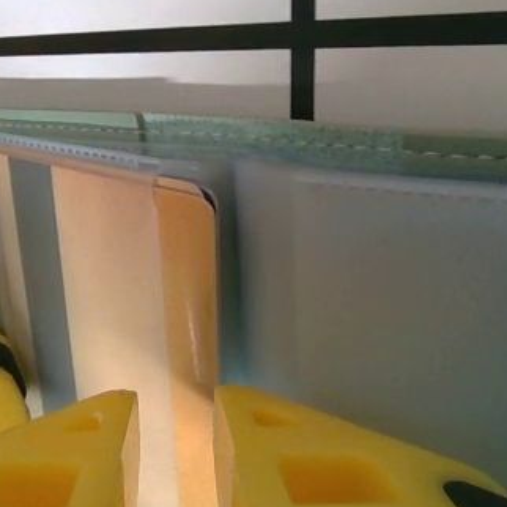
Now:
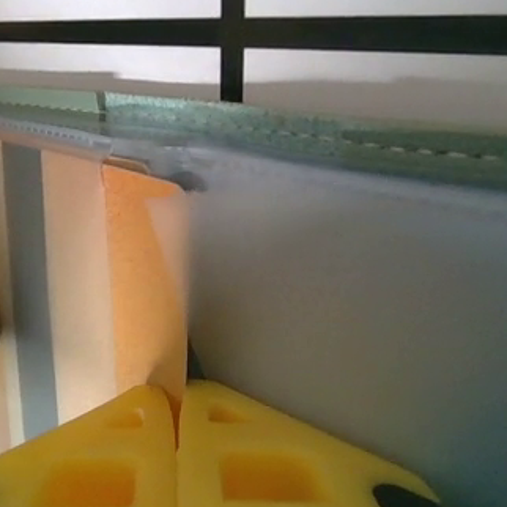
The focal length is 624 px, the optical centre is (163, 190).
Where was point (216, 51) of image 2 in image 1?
[284, 52]
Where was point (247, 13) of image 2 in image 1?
[319, 15]
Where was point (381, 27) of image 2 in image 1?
[463, 22]
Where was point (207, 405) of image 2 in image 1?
moved
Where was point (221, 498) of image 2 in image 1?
on the gripper
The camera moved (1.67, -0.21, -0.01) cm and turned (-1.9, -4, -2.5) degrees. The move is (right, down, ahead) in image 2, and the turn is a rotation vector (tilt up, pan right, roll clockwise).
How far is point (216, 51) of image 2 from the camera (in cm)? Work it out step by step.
In image 1: (284, 52)
Lens distortion: small
Corrected for the turn = (284, 52) rotated by (1.9, 4, 2.5) degrees = (338, 34)
Shift in x = 338 − 216 = 122 px
Pixels from centre = 338 − 163 = 175 px
Depth = (focal length × move right − pixels from centre × move ahead) / shift = (624 × 1.67 − 175 × (-0.01)) / 122 = (1042.08 − (-1.75)) / 122 = 1043.83 / 122 = 8.6 cm
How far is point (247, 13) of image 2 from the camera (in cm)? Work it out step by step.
In image 1: (319, 15)
Lens distortion: small
Corrected for the turn = (319, 15) rotated by (1.9, 4, 2.5) degrees = (376, -3)
Shift in x = 376 − 247 = 129 px
Pixels from centre = 376 − 163 = 213 px
Depth = (focal length × move right − pixels from centre × move ahead) / shift = (624 × 1.67 − 213 × (-0.01)) / 129 = (1042.08 − (-2.13)) / 129 = 1044.21 / 129 = 8.1 cm
